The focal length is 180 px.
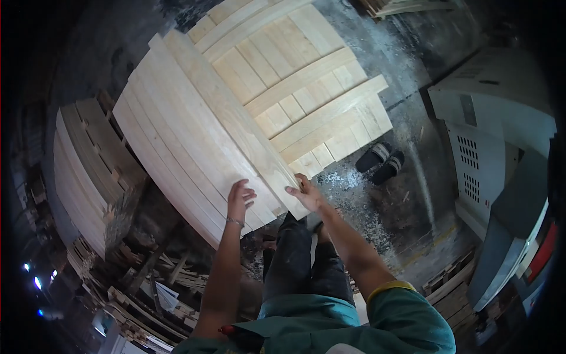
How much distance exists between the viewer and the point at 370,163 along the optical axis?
39.95 inches

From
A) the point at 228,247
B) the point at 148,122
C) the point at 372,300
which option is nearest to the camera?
the point at 372,300

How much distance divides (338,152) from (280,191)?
0.951 ft

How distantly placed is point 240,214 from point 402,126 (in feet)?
3.408

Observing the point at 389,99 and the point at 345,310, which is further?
the point at 389,99

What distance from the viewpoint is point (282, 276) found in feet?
1.713

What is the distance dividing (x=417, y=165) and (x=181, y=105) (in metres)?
1.359

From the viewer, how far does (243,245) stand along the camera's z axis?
1338 mm

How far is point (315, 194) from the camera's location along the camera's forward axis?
21.41 inches

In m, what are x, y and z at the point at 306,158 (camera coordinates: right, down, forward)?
(0.081, -0.080, 0.692)

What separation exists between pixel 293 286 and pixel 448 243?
1.914m

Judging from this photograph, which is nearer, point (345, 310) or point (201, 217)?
point (345, 310)

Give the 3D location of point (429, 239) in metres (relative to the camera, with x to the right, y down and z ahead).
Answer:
(1.351, 0.564, 1.241)

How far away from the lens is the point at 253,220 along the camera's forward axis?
66.2 centimetres

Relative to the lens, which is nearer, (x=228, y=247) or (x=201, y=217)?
(x=228, y=247)

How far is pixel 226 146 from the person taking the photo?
0.554m

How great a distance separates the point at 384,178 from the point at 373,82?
695 millimetres

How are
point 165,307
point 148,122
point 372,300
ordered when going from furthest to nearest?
point 165,307
point 148,122
point 372,300

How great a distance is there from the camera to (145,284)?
74.4cm

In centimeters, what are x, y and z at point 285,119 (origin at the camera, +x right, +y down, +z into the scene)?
(-0.1, -21.8, 63.2)

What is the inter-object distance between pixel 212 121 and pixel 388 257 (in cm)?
165.2

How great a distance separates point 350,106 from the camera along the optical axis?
1.891 feet

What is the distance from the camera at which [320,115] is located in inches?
24.07
